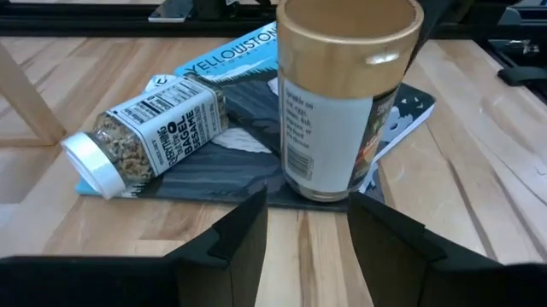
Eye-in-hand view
the tan-capped seasoning jar at pixel <347, 94> range from camera (inches): 4.7
nearest pick (the spot at <337, 59>, the spot at <514, 240>): spot at <337, 59>
deeper of the spot at <441, 116> and the spot at <261, 41>: spot at <261, 41>
the spot at <368, 132> z distance from camera (inches): 5.5
3D distance between the tan-capped seasoning jar at pixel <347, 94> and the spot at <514, 240> (inches): 6.1
camera depth of the spot at <53, 135> (inches): 9.1
